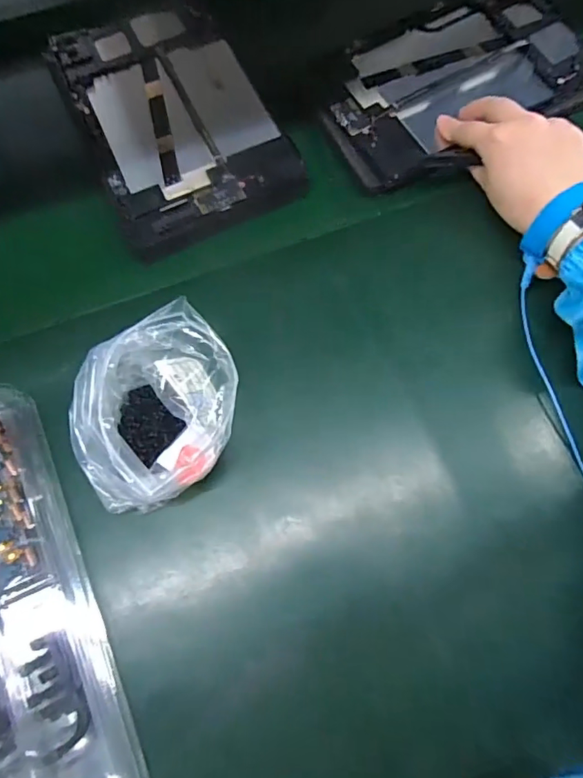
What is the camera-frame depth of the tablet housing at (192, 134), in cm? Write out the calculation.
Opposite edges: (128, 18), (223, 229)
Real span across the view ≈ 19.9 cm
Span in pixels = √((223 - 128)² + (229 - 18)²) = 231 px
Focal length ≈ 500 px
Distance = focal length × real span / span in pixels = 500 × 19.9 / 231 = 43.1 cm
